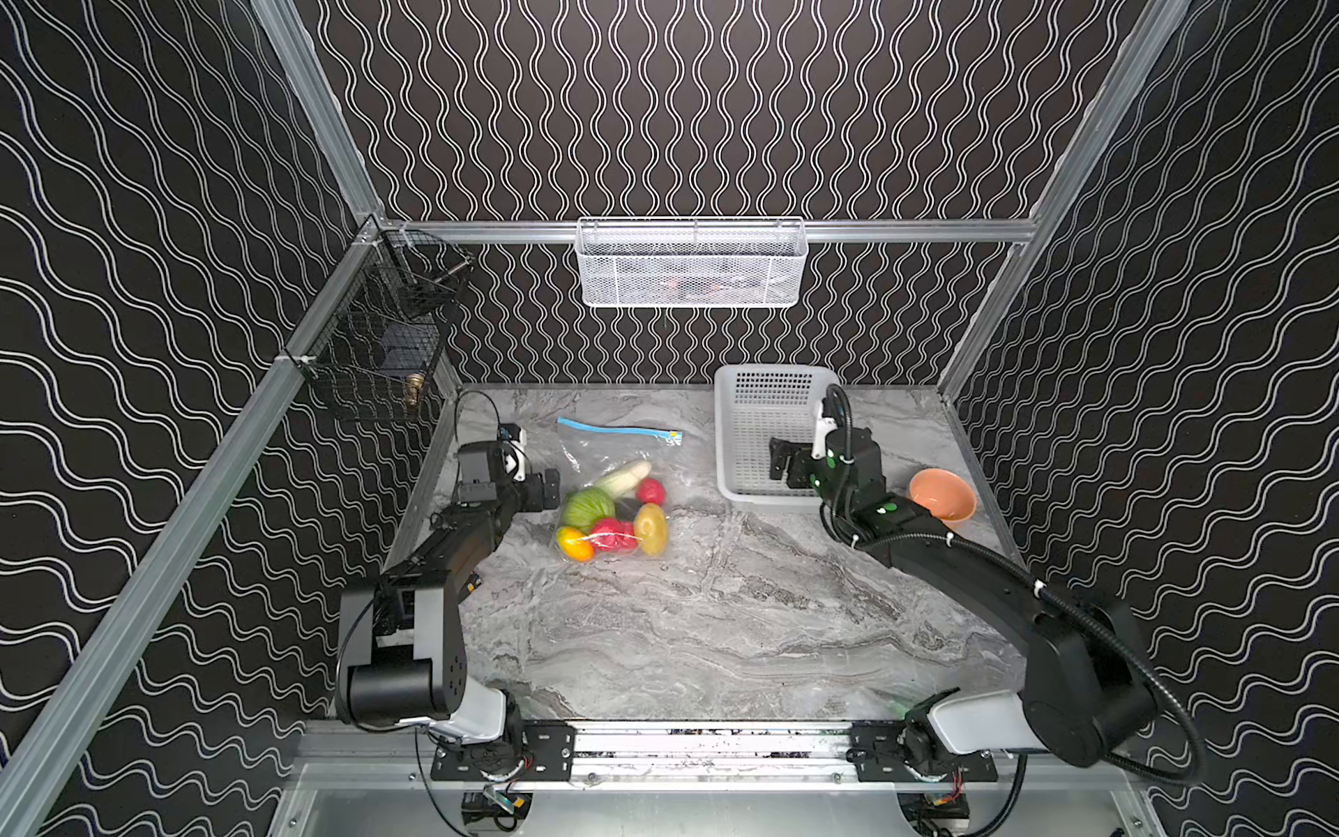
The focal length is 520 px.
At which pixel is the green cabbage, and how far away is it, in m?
(587, 503), 0.920 m
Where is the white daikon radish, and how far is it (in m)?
(618, 483), 1.016 m
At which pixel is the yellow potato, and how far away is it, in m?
(651, 521), 0.912 m
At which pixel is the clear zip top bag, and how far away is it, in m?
(618, 494), 1.019 m
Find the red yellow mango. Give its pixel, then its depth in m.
(570, 542), 0.878 m
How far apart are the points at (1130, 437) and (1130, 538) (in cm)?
14.5
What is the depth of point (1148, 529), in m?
0.719
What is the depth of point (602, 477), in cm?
104.7
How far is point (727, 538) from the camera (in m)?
0.983
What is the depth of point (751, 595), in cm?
91.6
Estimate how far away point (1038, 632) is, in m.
0.439
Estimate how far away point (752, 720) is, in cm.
79.0
